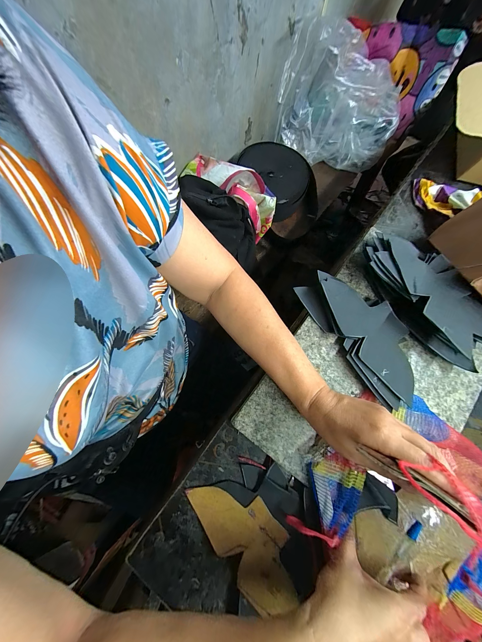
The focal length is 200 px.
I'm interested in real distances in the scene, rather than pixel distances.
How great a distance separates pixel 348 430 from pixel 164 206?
0.942ft

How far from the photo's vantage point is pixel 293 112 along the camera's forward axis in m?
0.59

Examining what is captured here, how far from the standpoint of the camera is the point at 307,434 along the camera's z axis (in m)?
0.29

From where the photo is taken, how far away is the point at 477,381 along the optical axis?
12.27 inches

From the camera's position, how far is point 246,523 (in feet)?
0.88

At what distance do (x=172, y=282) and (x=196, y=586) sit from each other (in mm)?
389

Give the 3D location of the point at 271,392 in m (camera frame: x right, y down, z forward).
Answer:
(0.045, 0.105, 0.300)

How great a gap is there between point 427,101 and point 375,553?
1035 mm

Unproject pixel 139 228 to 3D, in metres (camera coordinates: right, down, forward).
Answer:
(-0.089, -0.082, 0.181)

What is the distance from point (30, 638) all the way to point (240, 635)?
162 millimetres

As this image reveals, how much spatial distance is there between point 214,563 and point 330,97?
104.5cm

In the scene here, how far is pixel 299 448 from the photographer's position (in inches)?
11.23

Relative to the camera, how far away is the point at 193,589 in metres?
0.26

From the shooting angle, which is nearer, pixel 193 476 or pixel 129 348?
pixel 129 348

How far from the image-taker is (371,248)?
0.32m

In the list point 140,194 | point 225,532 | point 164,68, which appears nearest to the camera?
point 140,194

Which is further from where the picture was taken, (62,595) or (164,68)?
(164,68)

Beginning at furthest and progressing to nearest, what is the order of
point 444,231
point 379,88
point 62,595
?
point 379,88 → point 444,231 → point 62,595

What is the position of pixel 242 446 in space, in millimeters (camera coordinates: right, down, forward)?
(3, 183, 300)

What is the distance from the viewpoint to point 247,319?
0.28 m

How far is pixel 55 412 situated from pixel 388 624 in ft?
1.16

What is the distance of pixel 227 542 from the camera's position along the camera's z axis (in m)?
0.27

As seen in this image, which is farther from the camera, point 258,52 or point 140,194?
point 258,52
